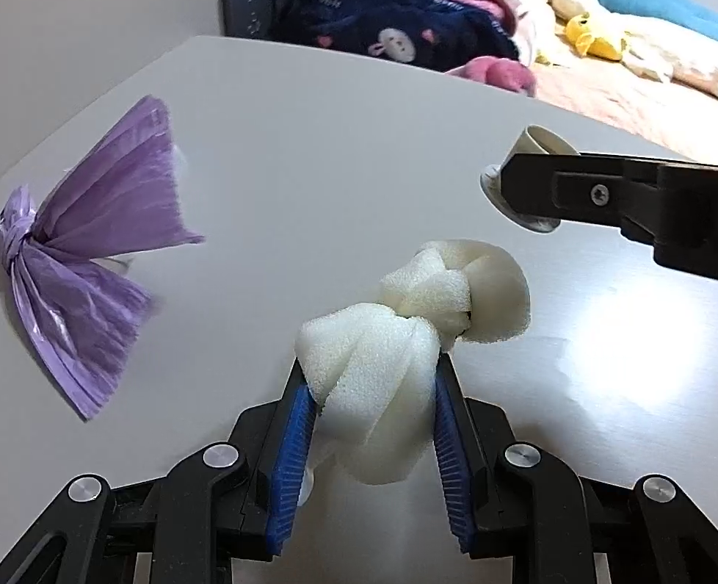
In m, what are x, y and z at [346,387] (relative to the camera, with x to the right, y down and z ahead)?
(-0.003, 0.021, 0.101)

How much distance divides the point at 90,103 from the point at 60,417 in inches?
10.55

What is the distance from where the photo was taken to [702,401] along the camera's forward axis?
0.525 feet

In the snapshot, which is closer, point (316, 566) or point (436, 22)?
point (316, 566)

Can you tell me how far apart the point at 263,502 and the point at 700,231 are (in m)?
0.088

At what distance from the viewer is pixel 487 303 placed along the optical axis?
116 millimetres

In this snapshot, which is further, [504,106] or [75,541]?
[504,106]

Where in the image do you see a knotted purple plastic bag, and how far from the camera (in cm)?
[86, 258], 17.1 cm

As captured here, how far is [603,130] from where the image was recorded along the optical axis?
0.291 metres

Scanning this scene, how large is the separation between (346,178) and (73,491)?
0.204 m

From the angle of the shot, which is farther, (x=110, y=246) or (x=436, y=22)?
(x=436, y=22)

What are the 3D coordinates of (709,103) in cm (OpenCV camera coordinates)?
(108.6, -57.4, 100.4)

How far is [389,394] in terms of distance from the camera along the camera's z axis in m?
0.100

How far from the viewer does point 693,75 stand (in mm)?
1029

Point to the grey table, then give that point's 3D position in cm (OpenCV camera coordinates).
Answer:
(299, 133), at (-3.7, -9.7, 26.5)

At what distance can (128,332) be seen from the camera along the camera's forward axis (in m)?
0.159

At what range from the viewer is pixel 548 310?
19.0 cm

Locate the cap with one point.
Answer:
[545,144]

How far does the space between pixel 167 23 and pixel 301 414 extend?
39.4cm

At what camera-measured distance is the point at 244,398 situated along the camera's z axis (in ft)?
0.530
